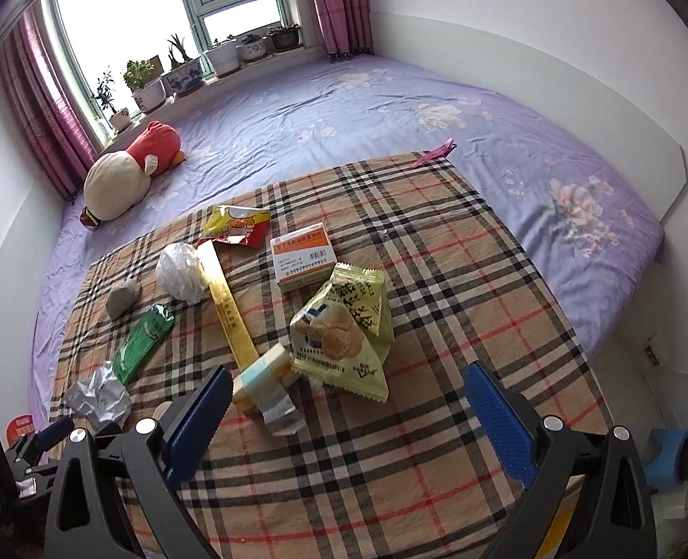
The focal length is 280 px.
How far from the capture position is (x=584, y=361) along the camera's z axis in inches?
5.63

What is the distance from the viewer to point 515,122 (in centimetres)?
76.1

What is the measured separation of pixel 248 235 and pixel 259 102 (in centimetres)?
127.5

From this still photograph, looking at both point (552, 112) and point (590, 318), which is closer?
point (590, 318)

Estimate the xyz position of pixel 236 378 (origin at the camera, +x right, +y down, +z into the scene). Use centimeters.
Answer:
(-7.1, 6.5, 17.0)

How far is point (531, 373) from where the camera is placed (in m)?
0.151

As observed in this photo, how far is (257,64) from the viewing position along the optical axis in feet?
4.115

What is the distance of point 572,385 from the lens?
5.38 inches

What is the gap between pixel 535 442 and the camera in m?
0.058

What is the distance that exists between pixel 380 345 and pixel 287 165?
2.419 feet

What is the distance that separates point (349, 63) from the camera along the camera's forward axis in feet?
4.296

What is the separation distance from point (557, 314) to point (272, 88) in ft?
5.328

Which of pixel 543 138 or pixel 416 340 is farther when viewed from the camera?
pixel 543 138

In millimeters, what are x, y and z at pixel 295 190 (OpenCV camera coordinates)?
(-58, -105, 320)

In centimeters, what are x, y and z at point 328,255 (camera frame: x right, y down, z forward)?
(-1.2, -1.9, 22.2)

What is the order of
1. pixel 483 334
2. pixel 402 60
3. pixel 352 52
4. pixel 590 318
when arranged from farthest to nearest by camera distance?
pixel 352 52, pixel 402 60, pixel 590 318, pixel 483 334

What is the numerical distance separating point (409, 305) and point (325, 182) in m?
0.191

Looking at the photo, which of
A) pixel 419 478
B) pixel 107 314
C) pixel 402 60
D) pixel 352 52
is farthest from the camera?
pixel 352 52

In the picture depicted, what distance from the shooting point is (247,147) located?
2.996 ft

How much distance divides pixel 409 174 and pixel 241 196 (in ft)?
0.682

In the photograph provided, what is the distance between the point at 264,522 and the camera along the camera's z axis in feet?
0.399

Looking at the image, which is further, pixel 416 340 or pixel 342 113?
pixel 342 113

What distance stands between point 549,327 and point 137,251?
0.472 meters
